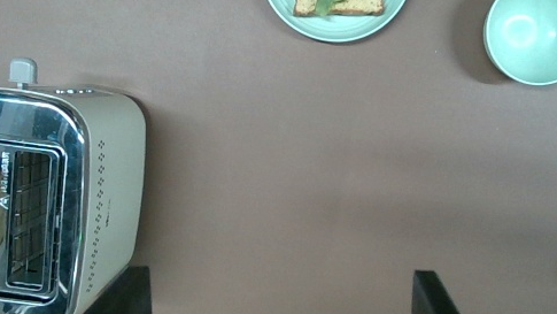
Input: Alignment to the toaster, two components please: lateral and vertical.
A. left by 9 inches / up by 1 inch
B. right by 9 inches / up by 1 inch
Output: A.
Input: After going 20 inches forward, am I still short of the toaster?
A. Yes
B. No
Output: B.
